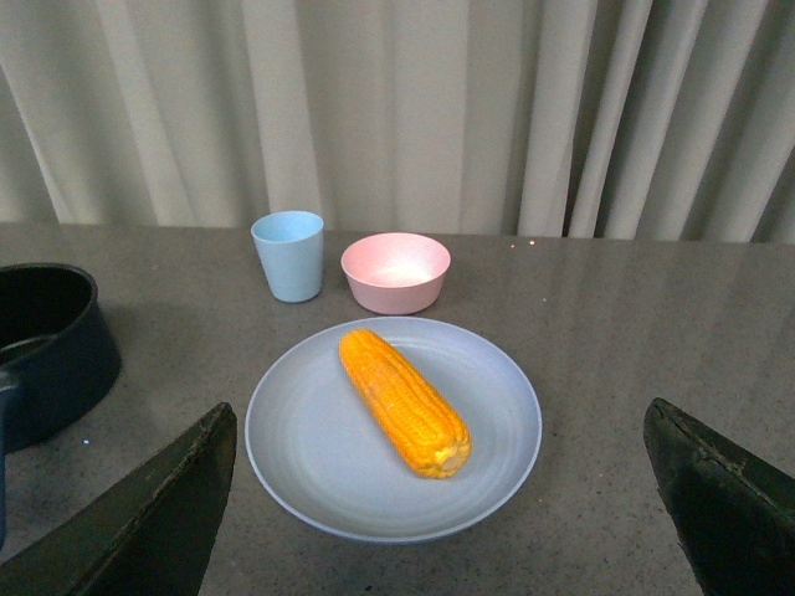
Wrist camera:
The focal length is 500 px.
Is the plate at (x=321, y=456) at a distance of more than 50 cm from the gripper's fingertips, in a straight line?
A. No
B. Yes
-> A
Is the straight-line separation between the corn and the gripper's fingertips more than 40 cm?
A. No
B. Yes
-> A
